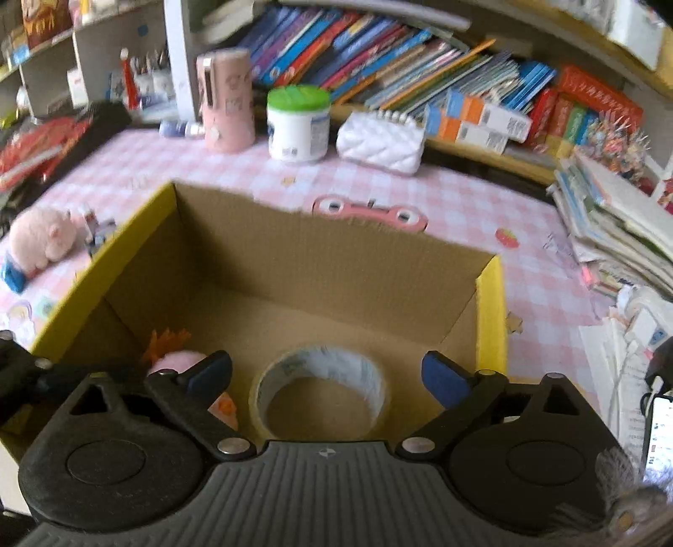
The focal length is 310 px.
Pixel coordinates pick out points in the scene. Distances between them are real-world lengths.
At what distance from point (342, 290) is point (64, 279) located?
0.343 meters

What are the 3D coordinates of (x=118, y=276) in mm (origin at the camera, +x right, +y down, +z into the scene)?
(-140, -2, 182)

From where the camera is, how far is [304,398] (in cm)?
23.4

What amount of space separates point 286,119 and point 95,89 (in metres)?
0.694

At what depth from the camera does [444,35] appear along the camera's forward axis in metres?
0.377

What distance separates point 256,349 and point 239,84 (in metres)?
0.386

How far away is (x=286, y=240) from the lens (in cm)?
22.4

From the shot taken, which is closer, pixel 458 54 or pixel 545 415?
pixel 545 415

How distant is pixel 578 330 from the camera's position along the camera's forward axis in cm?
28.2

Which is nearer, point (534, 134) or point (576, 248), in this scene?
point (576, 248)

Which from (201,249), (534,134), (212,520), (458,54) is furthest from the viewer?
(534,134)

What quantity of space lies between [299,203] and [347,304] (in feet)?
0.601

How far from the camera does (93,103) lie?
0.495 meters

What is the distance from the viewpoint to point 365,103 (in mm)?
517

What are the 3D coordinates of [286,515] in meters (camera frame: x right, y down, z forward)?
(-0.006, 0.037, 0.039)

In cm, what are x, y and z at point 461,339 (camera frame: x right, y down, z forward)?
(9.6, 4.2, 20.2)

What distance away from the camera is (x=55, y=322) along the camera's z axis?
133 mm

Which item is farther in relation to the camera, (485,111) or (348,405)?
(485,111)

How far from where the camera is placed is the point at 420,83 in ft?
1.469

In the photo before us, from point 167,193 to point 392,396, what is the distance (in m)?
0.238

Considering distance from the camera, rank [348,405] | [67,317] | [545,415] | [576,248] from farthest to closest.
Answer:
[576,248] > [348,405] > [67,317] > [545,415]

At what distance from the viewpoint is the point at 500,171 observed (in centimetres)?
47.0

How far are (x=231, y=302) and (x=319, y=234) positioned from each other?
126 millimetres
